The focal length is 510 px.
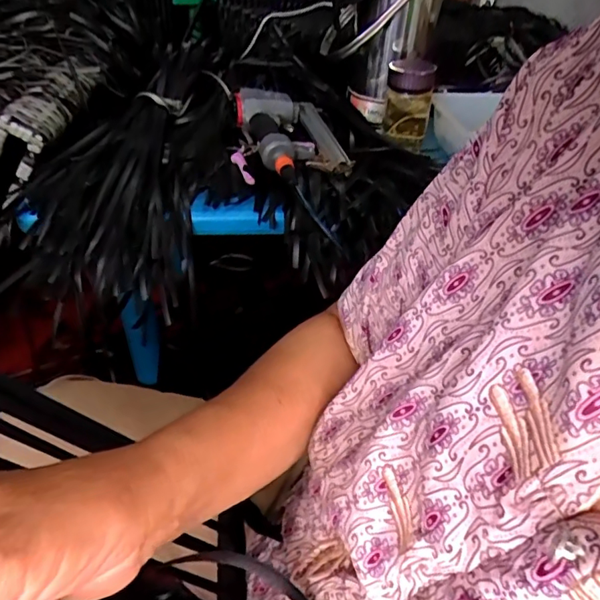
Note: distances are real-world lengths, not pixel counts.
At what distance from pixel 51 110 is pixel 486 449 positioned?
794 mm

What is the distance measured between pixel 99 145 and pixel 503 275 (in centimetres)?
71.3

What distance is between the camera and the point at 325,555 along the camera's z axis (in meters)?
0.28

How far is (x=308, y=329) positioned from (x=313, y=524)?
132 millimetres

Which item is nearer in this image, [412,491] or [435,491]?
[435,491]

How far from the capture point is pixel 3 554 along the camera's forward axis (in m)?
0.17

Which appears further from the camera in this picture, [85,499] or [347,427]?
[347,427]

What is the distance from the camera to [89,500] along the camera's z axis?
0.19 m

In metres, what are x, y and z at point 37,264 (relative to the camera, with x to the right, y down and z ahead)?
(-0.343, -0.047, 0.663)

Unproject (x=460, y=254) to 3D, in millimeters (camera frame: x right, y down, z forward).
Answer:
(80, -23, 252)

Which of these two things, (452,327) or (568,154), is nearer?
(568,154)

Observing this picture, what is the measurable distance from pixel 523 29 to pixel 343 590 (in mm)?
1312

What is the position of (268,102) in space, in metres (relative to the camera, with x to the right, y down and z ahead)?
(-0.055, -0.347, 0.892)

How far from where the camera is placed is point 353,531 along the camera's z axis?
234 millimetres

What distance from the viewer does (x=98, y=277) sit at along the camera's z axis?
715 mm

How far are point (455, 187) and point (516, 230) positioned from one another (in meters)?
0.05

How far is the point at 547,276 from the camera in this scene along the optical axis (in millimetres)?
189

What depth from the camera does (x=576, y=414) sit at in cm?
16.0

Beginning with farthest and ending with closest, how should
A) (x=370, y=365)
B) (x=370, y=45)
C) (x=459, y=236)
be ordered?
(x=370, y=45) > (x=370, y=365) > (x=459, y=236)

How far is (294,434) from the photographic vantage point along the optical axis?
0.31m

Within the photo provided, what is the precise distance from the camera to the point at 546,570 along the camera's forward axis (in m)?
0.15

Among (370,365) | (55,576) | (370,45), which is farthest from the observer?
(370,45)

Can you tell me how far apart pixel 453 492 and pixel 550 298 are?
0.272 ft
